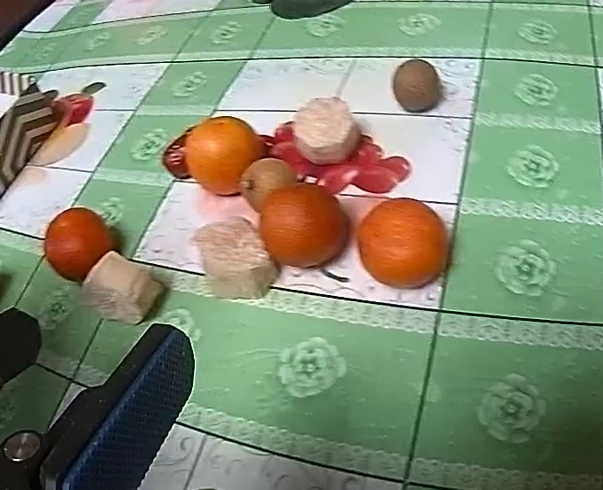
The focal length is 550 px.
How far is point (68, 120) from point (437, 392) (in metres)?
0.280

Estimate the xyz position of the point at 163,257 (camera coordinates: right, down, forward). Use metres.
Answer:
(-0.060, 0.006, 0.231)

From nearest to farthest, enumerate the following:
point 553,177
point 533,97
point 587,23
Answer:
1. point 553,177
2. point 533,97
3. point 587,23

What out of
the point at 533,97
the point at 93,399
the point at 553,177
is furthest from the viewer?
the point at 533,97

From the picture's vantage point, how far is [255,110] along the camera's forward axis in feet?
0.900

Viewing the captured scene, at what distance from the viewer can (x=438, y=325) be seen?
0.583 ft

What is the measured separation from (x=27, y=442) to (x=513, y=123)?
0.706 ft

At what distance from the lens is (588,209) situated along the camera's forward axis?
184 millimetres

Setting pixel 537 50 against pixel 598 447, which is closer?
pixel 598 447

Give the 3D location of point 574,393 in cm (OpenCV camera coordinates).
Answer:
(8.1, 4.9, 14.9)

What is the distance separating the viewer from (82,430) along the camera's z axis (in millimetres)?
82

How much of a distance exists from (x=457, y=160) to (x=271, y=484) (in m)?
0.145

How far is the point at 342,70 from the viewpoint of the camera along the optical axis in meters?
0.275

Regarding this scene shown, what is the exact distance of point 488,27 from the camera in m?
0.266

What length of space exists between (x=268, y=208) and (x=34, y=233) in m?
0.152

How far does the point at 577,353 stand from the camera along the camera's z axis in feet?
0.512

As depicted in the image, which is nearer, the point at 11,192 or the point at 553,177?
the point at 553,177

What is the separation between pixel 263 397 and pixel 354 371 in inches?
1.28

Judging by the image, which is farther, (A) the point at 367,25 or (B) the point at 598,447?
(A) the point at 367,25

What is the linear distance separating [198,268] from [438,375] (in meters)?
0.106

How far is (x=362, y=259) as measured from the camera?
0.185 m

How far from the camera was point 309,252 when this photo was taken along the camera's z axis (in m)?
0.191

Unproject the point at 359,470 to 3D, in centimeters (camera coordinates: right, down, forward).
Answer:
(1.5, 6.9, 15.7)
